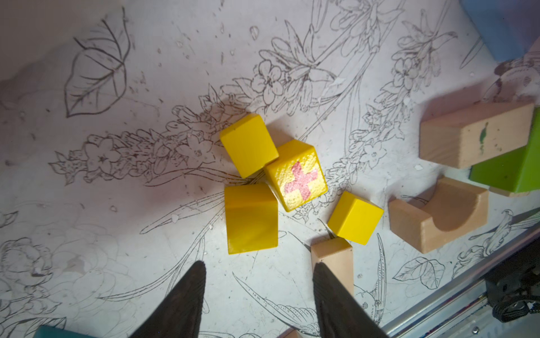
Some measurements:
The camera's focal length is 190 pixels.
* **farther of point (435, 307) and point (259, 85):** point (435, 307)
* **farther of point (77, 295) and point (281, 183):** point (77, 295)
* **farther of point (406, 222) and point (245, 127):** point (406, 222)
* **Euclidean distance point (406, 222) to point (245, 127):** 15 centimeters
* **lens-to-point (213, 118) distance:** 12 centimeters
